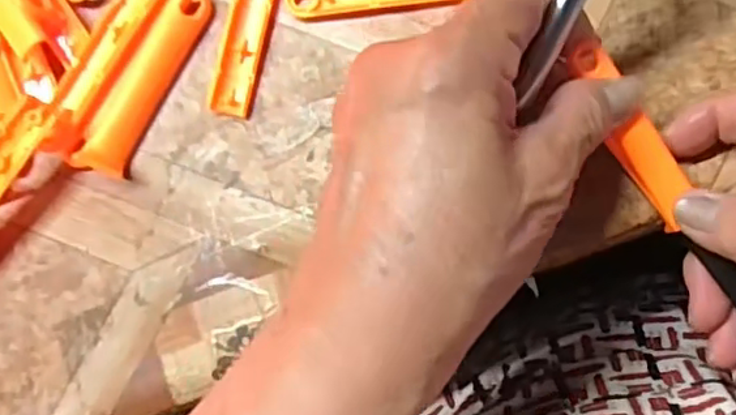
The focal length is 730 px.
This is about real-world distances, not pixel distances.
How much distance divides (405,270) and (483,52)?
6.2 cm

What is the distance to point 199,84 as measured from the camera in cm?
29.7

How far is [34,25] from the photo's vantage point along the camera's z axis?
30.0 cm

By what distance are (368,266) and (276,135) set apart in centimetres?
11.4

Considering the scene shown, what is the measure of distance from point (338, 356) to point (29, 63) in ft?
0.61

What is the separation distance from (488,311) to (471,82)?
6.1 centimetres

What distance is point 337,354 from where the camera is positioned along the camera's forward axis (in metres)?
0.19

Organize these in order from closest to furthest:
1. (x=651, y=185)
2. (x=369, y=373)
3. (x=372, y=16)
1. (x=369, y=373)
2. (x=651, y=185)
3. (x=372, y=16)

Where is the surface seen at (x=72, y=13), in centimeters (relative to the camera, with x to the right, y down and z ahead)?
(-11.0, -7.5, 30.5)

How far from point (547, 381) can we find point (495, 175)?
0.15 metres

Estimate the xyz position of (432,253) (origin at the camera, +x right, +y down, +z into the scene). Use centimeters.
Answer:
(1.7, 1.2, 18.5)

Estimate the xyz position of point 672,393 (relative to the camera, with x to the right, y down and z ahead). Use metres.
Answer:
(0.119, 0.074, 0.271)

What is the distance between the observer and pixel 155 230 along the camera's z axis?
29.5cm

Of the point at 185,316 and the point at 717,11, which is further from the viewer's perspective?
the point at 185,316

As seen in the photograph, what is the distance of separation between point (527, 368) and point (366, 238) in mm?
161

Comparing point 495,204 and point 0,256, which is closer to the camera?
point 495,204

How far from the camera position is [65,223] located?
0.30 m

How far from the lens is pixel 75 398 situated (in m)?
0.30

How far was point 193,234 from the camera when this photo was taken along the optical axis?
292 millimetres

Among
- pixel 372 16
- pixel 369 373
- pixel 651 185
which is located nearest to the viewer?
pixel 369 373

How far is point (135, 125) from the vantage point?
0.30m

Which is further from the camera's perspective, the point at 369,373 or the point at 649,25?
the point at 649,25

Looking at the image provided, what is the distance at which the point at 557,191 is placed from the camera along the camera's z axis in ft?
0.66
